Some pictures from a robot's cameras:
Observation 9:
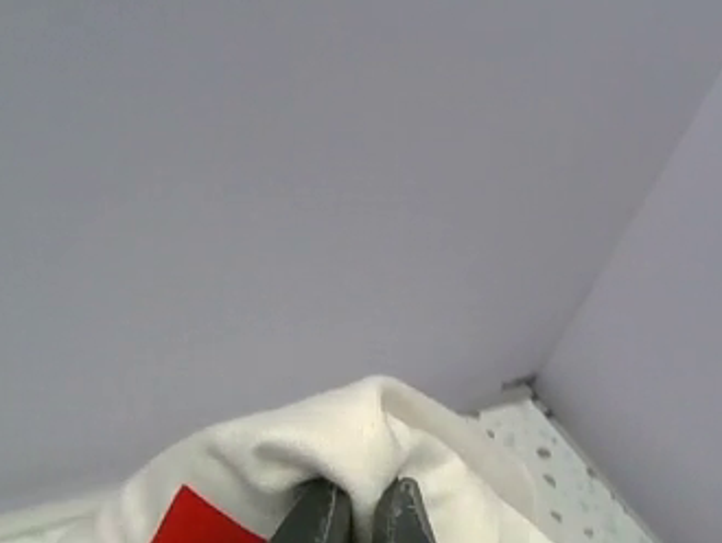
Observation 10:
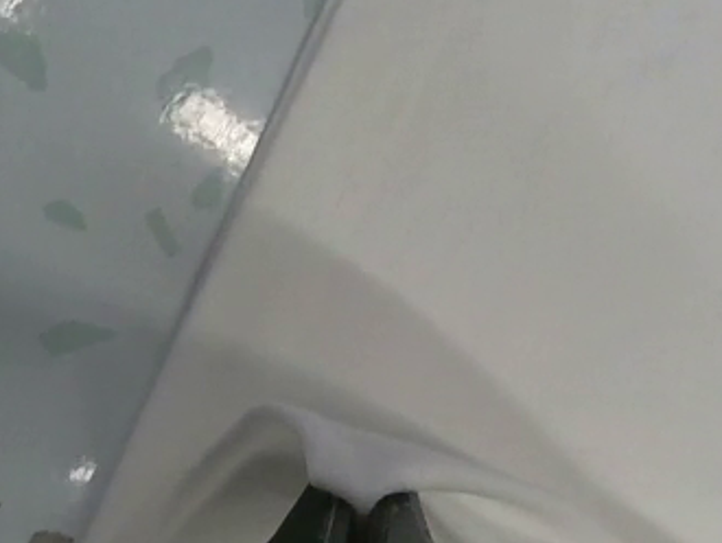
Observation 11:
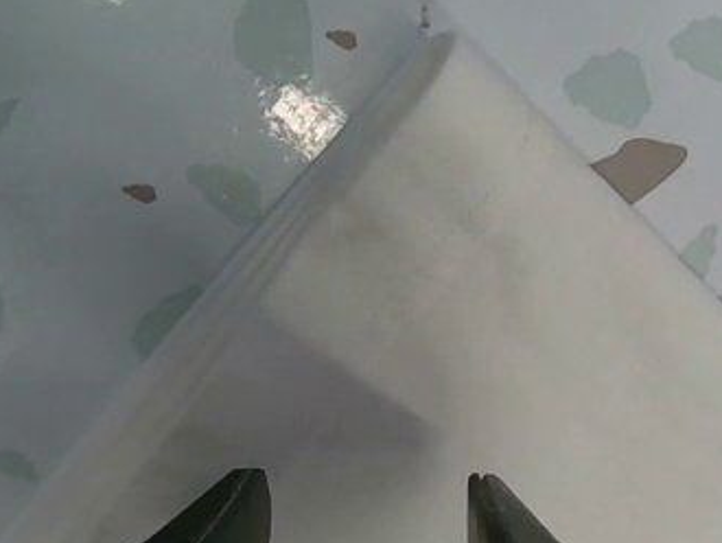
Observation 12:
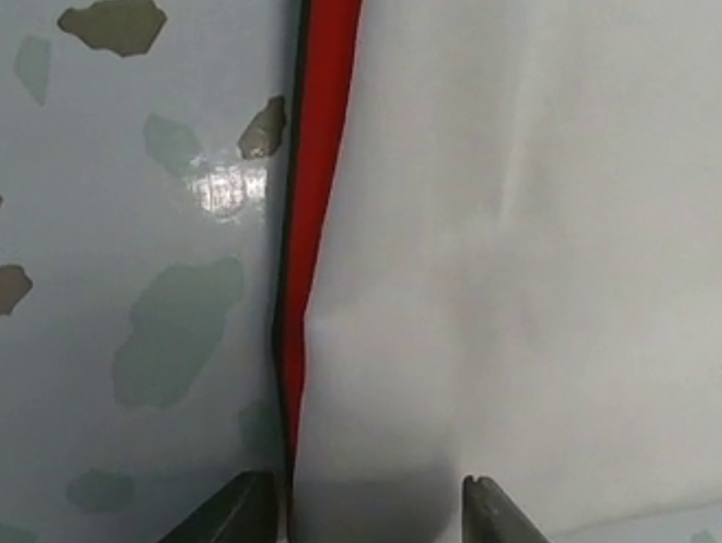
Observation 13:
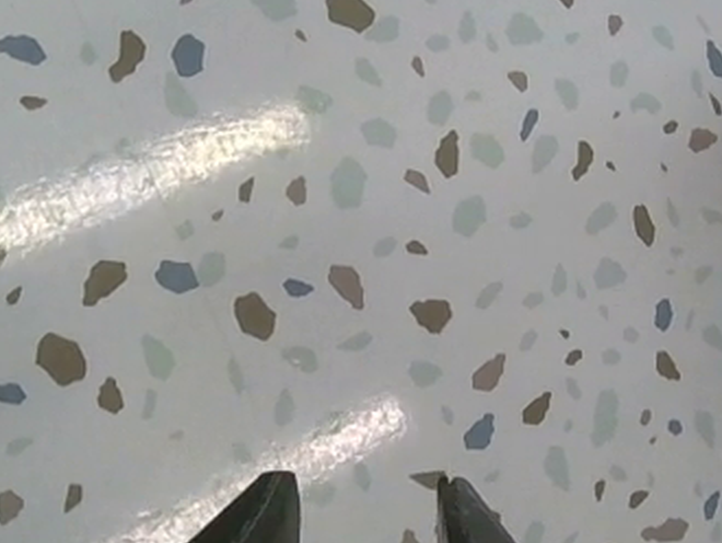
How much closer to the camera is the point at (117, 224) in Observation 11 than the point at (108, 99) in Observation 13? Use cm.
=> 16.8 cm
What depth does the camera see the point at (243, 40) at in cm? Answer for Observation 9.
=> 53.4 cm
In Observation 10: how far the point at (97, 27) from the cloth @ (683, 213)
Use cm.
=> 15.2 cm
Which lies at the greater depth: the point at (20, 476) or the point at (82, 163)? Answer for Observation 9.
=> the point at (20, 476)
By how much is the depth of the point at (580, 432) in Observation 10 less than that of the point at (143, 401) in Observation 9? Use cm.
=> 46.4 cm
